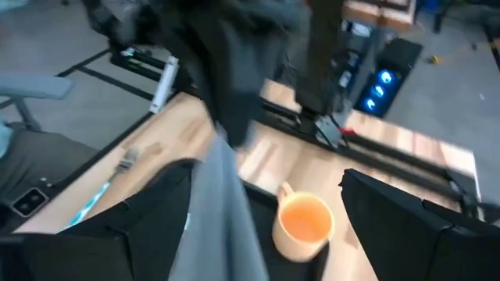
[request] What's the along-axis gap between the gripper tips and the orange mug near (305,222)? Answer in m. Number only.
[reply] 0.279
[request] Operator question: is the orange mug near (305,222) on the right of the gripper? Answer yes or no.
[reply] Yes.
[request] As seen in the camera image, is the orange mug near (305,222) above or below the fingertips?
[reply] Below.
